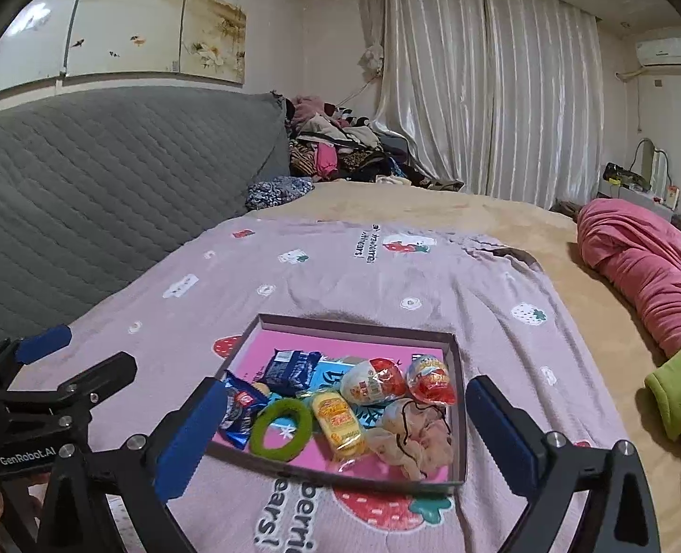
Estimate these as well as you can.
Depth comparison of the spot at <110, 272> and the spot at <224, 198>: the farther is the spot at <224, 198>.
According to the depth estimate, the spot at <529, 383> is 32.1 cm from the camera.
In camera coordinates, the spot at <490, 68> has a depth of 175.5 cm.
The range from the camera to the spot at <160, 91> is 73.8 cm.
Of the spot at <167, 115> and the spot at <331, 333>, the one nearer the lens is the spot at <331, 333>.
